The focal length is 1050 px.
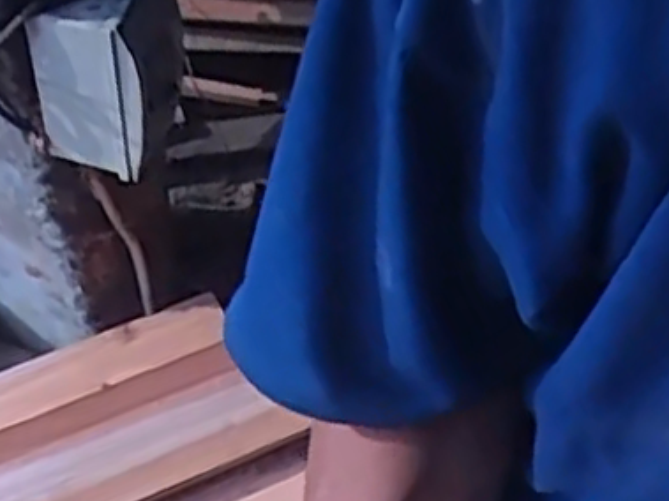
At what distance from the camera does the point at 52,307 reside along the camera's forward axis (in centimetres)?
93.7

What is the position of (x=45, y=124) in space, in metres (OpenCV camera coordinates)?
(-0.197, -0.086, 0.719)

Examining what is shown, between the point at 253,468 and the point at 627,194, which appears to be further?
the point at 253,468

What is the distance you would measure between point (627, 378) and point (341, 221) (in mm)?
107

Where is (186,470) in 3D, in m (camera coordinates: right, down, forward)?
(-0.108, 0.160, 0.782)

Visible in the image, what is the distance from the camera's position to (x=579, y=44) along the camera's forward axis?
0.805 feet

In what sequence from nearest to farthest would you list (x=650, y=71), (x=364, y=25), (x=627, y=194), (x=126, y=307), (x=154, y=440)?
(x=650, y=71) → (x=627, y=194) → (x=364, y=25) → (x=154, y=440) → (x=126, y=307)

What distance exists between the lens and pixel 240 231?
1.181 metres

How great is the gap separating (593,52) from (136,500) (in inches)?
24.09

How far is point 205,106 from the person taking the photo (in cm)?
114.4

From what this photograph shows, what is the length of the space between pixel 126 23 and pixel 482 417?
0.351 meters

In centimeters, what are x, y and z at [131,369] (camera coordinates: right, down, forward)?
(-16.2, 9.5, 85.1)

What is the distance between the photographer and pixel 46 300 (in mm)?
930

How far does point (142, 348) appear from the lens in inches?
34.37

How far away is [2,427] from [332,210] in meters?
0.558

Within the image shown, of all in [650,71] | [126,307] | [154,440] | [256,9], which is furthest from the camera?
[256,9]

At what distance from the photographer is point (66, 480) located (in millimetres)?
767

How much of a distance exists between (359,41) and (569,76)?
0.078 metres

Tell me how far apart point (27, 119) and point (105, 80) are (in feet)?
0.276

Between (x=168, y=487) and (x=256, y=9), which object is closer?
(x=168, y=487)

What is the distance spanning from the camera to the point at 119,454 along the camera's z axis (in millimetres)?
777

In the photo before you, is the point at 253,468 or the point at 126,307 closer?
the point at 253,468

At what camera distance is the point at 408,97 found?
28.7 cm
